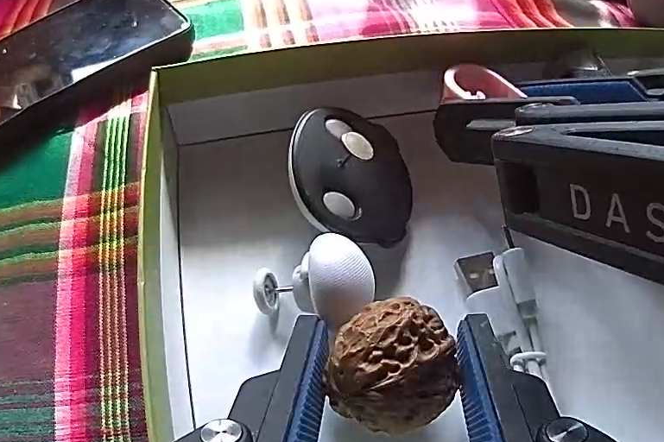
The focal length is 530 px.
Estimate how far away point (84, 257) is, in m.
0.147
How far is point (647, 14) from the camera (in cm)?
25.2
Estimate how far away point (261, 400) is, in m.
0.088
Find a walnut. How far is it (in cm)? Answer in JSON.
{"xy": [392, 363], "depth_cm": 10.2}
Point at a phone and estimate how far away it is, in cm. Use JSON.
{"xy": [99, 43], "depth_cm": 19.8}
